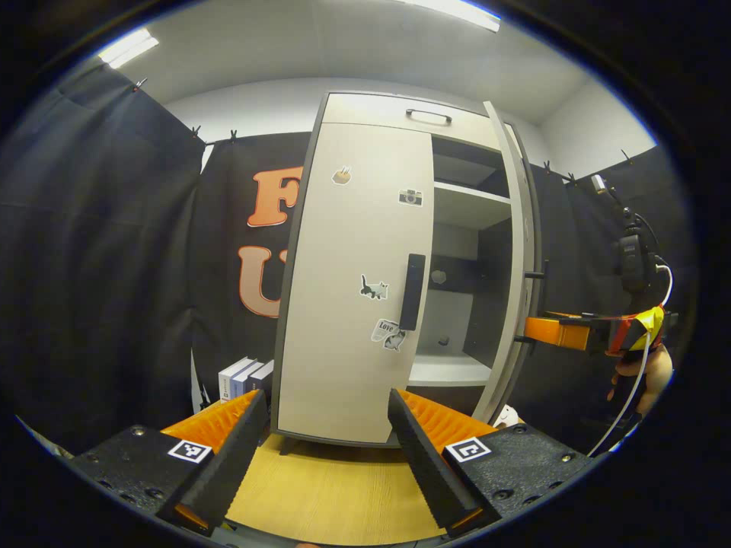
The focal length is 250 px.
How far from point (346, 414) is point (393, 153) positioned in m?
0.652

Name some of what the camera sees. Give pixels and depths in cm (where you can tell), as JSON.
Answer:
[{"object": "shoe cabinet", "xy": [368, 251], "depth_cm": 44.9}, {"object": "white shelf", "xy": [471, 196], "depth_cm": 49.0}, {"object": "wooden bench", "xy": [330, 495]}, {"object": "black vertical handle", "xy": [412, 291], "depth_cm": 41.6}]

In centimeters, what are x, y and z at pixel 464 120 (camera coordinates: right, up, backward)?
(28.0, 45.0, -48.0)

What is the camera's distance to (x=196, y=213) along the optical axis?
91.1 cm

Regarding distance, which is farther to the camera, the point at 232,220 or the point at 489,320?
the point at 232,220

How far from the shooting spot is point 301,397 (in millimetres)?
448

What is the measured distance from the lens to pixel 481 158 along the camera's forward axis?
539 mm

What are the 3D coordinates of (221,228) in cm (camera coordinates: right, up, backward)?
(-63.4, 23.7, -93.6)

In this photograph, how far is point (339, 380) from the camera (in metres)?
0.450

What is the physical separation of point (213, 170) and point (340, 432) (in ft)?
4.304

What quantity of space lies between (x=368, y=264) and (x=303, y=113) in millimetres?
1105

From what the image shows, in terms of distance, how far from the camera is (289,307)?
1.448ft

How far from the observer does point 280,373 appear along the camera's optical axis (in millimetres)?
443

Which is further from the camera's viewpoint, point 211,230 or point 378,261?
point 211,230

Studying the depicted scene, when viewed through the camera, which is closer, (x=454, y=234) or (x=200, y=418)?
(x=200, y=418)

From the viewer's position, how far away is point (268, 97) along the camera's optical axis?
0.967 metres

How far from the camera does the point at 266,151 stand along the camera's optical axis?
3.130 ft

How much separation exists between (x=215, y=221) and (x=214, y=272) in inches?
10.56
